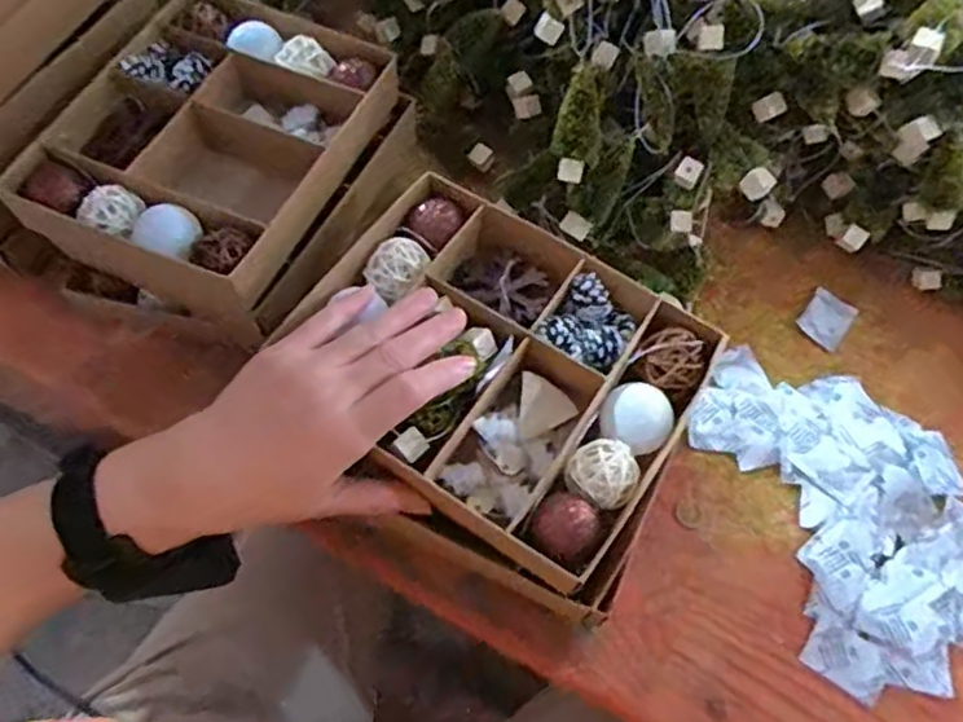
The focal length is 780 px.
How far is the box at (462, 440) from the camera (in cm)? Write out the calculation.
Endpoints: (291, 311), (642, 517)
Actual size ≈ 22.8 cm
Size in the image = √((642 − 291)² + (517 − 311)²) = 407 px
Distance from the camera = focal length × actual size / size in the image = 780 × 22.8 / 407 = 43.7 cm
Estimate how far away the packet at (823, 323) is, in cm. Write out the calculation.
Endpoints: (839, 299), (812, 341)
Actual size ≈ 3.8 cm
Size in the image = √((839 − 812)² + (341 − 299)²) = 50 px
Distance from the camera = focal length × actual size / size in the image = 780 × 3.8 / 50 = 59.3 cm
